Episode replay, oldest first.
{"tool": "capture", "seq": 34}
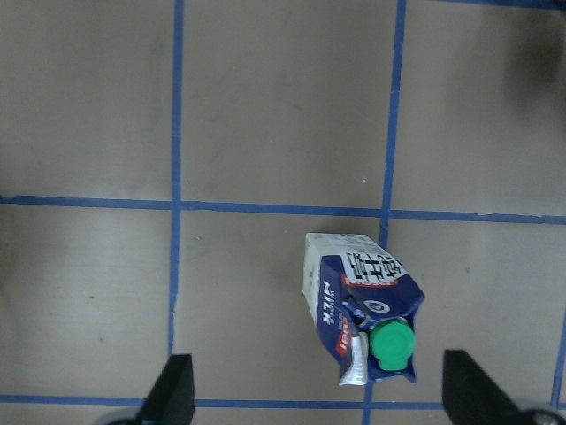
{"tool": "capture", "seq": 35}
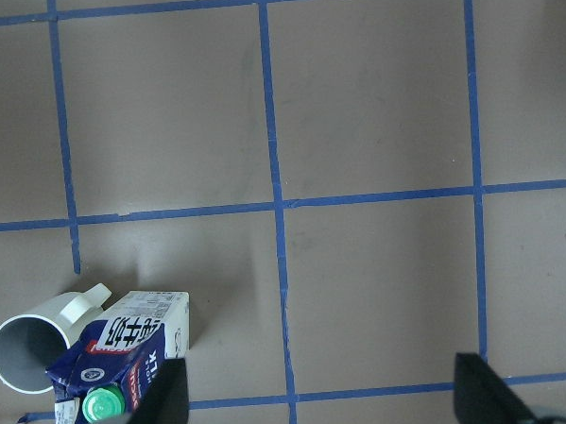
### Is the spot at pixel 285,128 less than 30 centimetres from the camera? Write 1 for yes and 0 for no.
0

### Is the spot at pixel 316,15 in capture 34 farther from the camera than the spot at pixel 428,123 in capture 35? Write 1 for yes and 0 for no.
0

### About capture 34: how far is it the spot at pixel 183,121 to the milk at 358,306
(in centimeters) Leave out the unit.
28.3

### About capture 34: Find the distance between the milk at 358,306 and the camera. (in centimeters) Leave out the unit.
28.5

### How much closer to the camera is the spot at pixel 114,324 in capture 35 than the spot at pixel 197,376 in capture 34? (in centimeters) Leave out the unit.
6.9

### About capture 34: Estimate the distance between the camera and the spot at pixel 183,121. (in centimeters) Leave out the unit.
45.0

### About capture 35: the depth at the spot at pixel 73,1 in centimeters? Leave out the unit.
50.5

